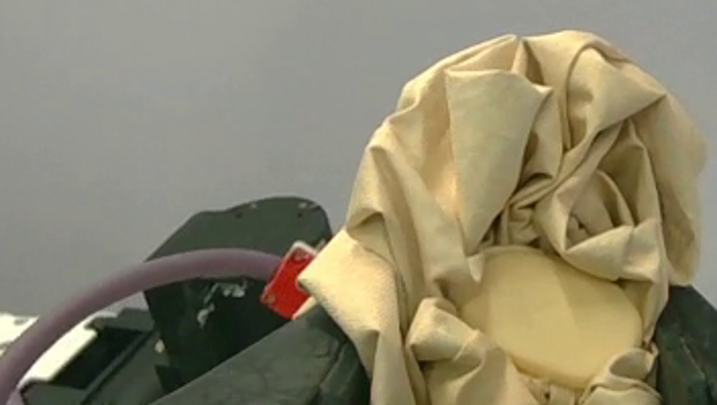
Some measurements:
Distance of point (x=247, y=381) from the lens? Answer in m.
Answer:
about 0.091 m
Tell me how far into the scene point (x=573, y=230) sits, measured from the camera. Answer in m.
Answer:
about 0.104 m
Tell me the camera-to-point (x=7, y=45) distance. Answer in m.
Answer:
about 0.740 m
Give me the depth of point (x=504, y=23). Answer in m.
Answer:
about 0.730 m
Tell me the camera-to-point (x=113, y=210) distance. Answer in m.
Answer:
about 0.798 m
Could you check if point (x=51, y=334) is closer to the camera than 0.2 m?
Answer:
no
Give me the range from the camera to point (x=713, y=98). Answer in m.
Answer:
about 0.756 m
